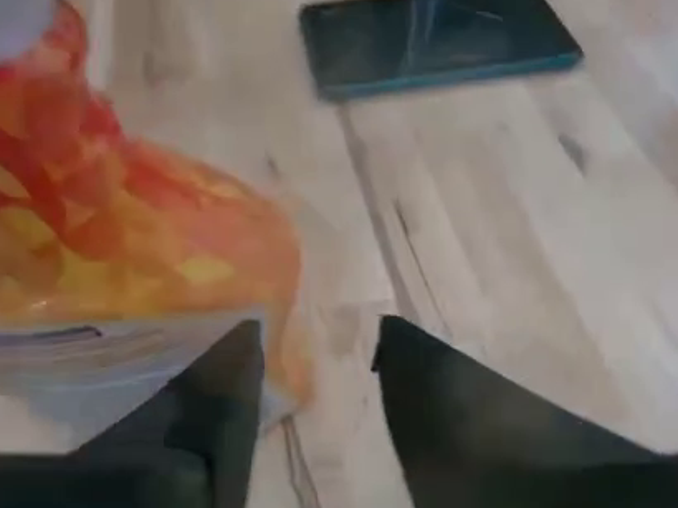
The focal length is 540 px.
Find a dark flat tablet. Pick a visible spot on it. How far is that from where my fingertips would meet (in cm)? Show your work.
Where the fingertips would meet: pixel (317, 337), depth ≈ 10.9 cm
Dark flat tablet: pixel (439, 35), depth ≈ 39.8 cm
Forward = object depth - fingertip depth = 39.8 - 10.9 = 28.9 cm
Right of the fingertips ≈ 11.9 cm
Down from the fingertips ≈ -17.6 cm
Distance = √(forward² + right² + down²) = √(28.9² + 11.9² + (-17.6)²) = 35.9 cm
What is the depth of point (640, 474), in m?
0.042
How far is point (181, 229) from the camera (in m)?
0.143
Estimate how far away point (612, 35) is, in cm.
39.3
